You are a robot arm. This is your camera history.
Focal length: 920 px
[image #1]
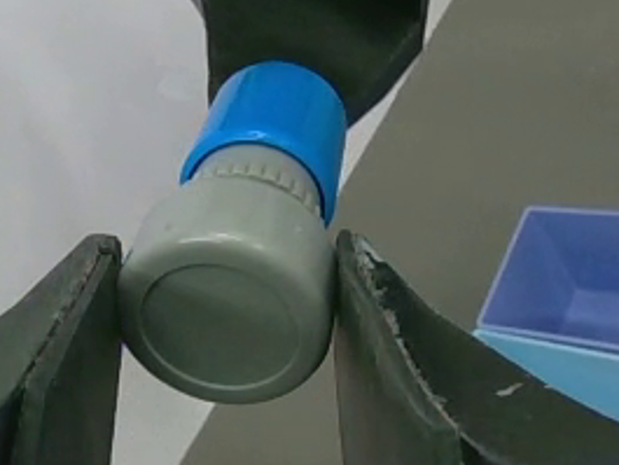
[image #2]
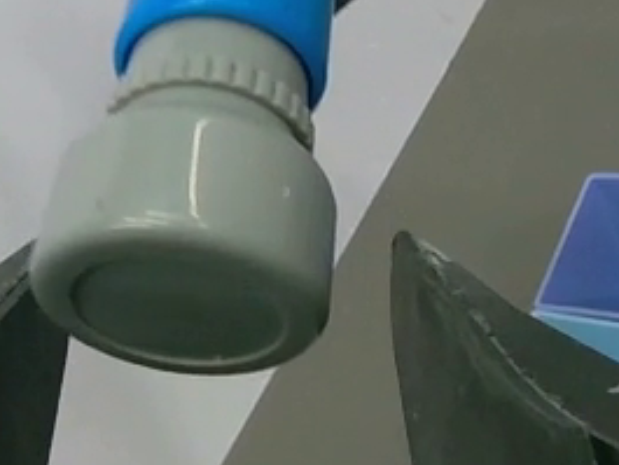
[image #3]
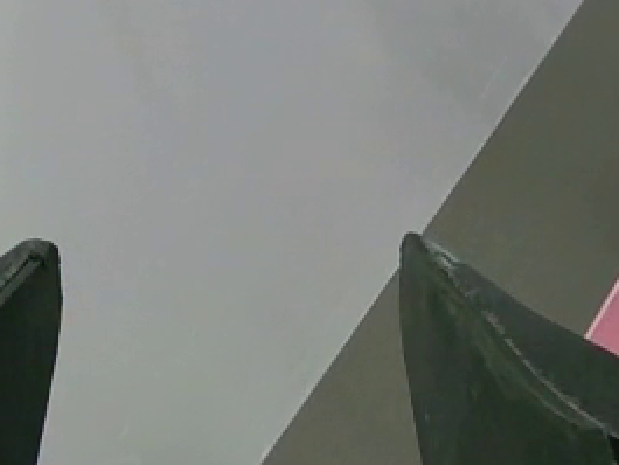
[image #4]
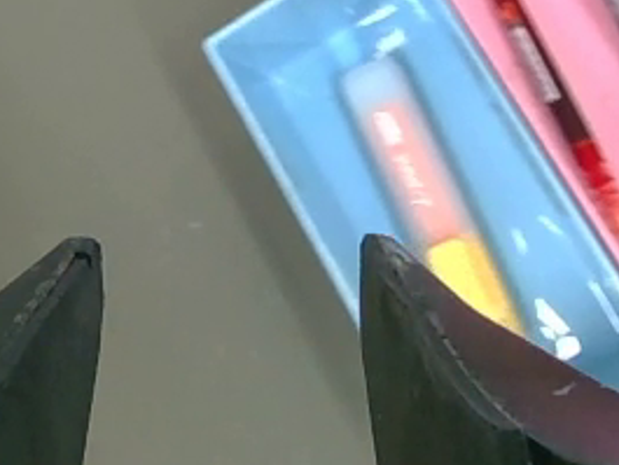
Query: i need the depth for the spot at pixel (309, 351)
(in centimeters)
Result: 36.3 centimeters
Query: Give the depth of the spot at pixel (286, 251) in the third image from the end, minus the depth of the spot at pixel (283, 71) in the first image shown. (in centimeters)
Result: -8.1 centimeters
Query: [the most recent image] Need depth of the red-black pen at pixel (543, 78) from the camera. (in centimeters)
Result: 34.3 centimeters
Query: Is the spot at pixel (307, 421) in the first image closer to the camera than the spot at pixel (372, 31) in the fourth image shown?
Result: no
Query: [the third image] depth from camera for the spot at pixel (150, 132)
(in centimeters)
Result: 50.5 centimeters
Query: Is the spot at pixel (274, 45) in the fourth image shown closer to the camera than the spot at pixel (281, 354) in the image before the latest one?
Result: yes
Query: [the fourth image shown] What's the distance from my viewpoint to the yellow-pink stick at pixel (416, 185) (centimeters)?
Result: 34.2 centimeters
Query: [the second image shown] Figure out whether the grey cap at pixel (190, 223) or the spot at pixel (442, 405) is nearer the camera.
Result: the grey cap at pixel (190, 223)
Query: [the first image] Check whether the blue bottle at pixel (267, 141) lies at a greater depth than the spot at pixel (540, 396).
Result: yes
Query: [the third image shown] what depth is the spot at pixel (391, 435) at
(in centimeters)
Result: 54.7 centimeters
